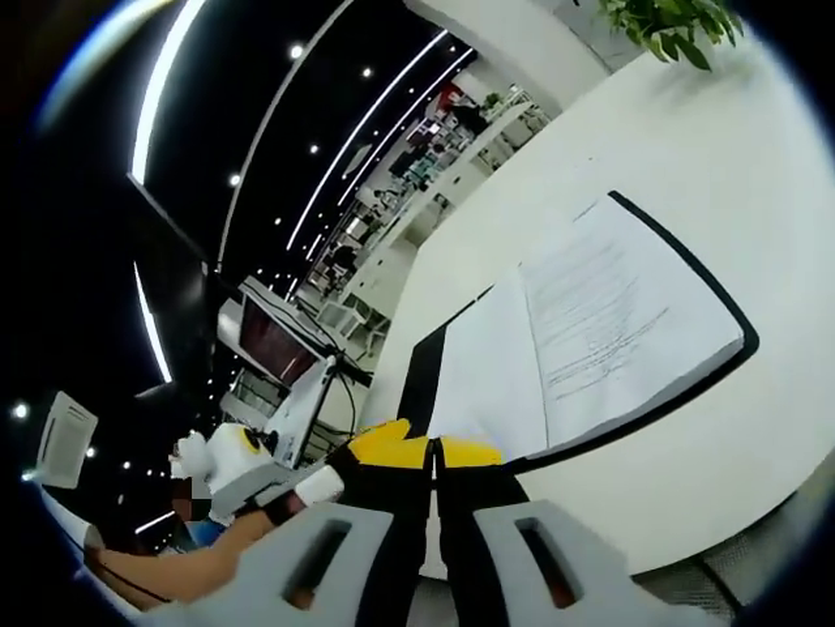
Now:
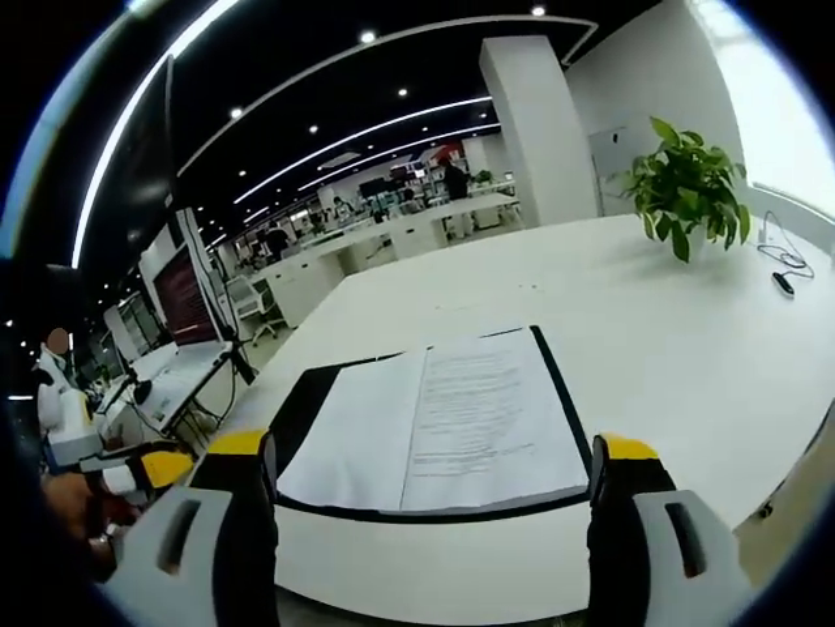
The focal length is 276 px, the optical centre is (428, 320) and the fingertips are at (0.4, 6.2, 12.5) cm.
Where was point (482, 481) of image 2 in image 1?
[627, 377]
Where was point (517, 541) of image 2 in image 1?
[690, 438]
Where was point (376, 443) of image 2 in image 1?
[503, 383]
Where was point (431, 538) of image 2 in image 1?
[588, 470]
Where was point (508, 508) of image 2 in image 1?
[668, 400]
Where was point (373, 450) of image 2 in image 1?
[502, 391]
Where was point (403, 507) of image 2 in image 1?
[551, 443]
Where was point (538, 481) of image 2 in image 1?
[691, 351]
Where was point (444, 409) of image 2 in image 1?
[558, 314]
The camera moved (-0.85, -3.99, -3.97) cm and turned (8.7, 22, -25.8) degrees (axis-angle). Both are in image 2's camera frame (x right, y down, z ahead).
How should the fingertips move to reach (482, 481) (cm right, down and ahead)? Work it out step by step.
Same point in image 1: (627, 377)
Lens distortion: too large to triangulate
Depth by eye ≈ 23.7 cm
Right of the camera ≈ 5.3 cm
Down from the camera ≈ 16.0 cm
From the fingertips = (right, down, depth) − fingertips = (5.3, 16.0, 23.7) − (0.4, 6.2, 12.5) = (4.9, 9.8, 11.2) cm
Between the fingers? no
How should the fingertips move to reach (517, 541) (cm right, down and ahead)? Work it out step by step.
Same point in image 1: (690, 438)
Lens distortion: too large to triangulate
Depth by eye ≈ 17.8 cm
Right of the camera ≈ 7.9 cm
Down from the camera ≈ 19.7 cm
From the fingertips = (right, down, depth) − fingertips = (7.9, 19.7, 17.8) − (0.4, 6.2, 12.5) = (7.5, 13.5, 5.3) cm
Between the fingers? no
